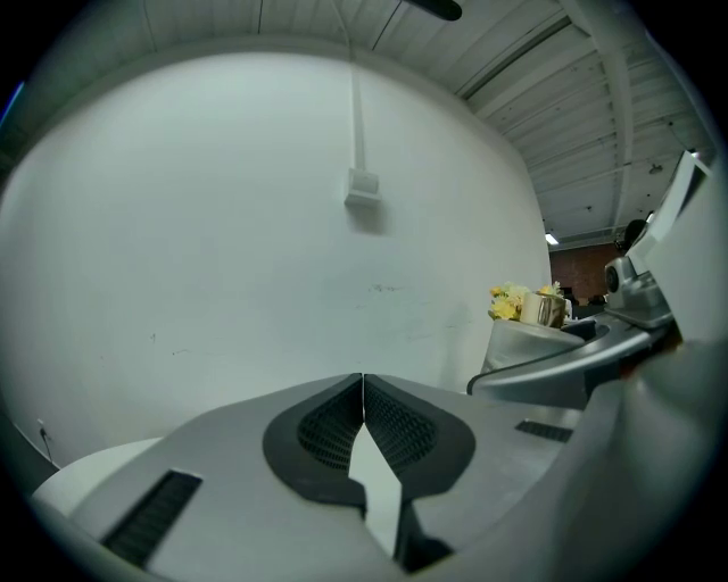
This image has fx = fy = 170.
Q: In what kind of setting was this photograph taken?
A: An indoor room
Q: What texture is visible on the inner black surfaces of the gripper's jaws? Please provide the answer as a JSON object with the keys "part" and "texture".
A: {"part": "inner black surfaces of the gripper's jaws", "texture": "mesh-like grid"}
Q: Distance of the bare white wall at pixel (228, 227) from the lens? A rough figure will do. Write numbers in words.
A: Thirty centimetres
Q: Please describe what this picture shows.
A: A fisheye view looks past the grey and black jaws of a gripper towards a large white wall, with yellow flowers and grey equipment to the right.
